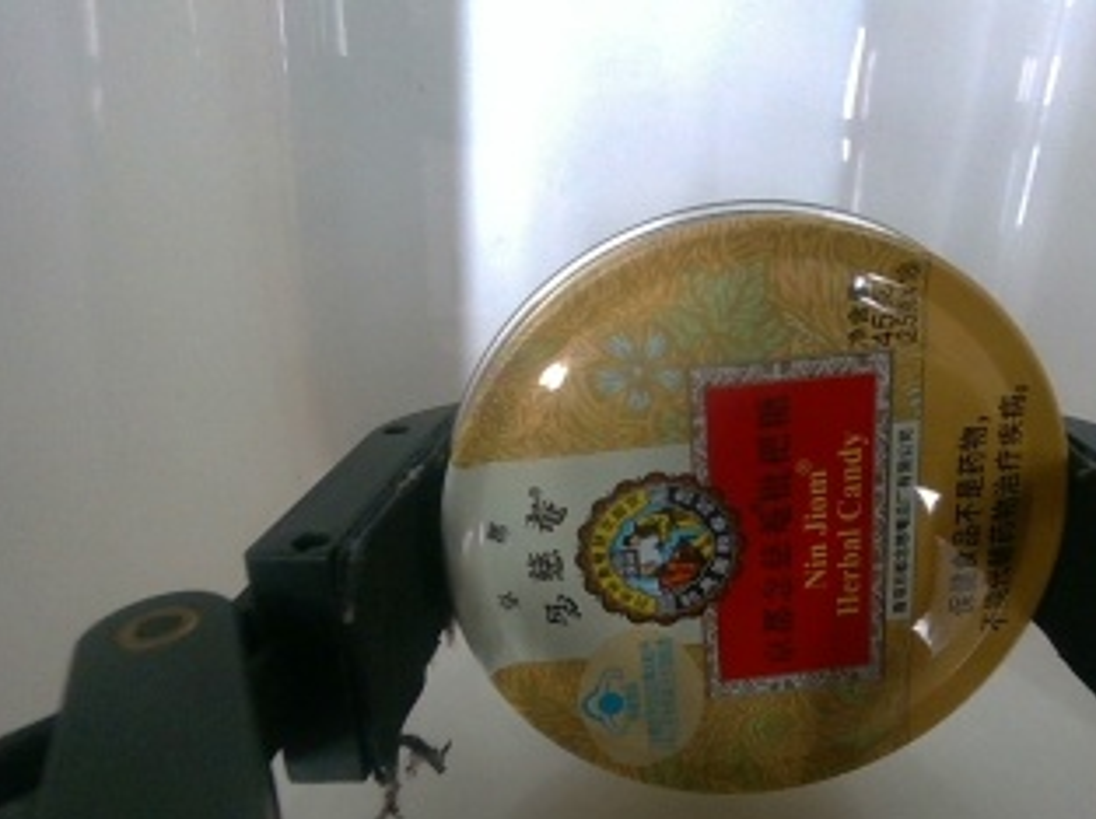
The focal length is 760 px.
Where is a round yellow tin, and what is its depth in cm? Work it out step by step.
Pixel: (754, 488)
Edge pixels: (446, 497), (1062, 497)
Apparent size = 1062 - 446 = 616 px
Actual size ~ 6.8 cm
Distance = focal length * actual size / apparent size = 760 * 6.8 / 616 = 8.4 cm
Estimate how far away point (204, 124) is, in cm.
14.3
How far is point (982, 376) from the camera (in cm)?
7.9
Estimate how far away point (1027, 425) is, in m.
0.082
